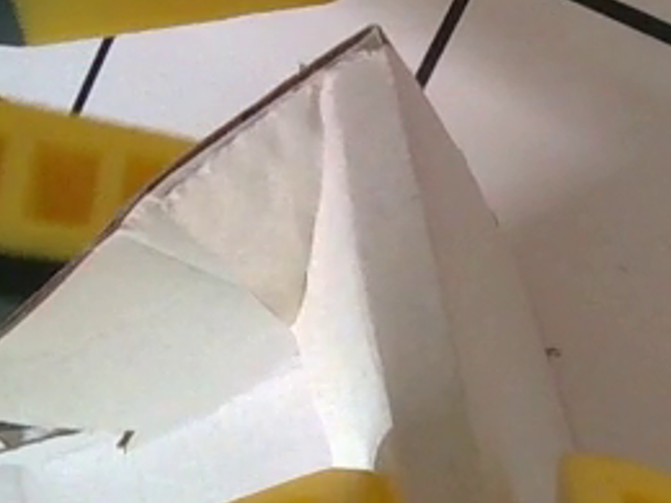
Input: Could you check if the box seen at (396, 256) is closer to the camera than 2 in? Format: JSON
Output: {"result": false}
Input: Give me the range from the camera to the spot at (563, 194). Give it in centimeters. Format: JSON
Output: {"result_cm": 21.1}
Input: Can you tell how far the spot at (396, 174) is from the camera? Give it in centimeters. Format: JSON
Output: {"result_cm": 9.5}
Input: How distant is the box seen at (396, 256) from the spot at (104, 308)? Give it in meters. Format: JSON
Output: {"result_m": 0.040}
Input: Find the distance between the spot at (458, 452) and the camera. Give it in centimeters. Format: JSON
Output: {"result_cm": 9.0}
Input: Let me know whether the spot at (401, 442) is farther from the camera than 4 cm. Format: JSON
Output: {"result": true}
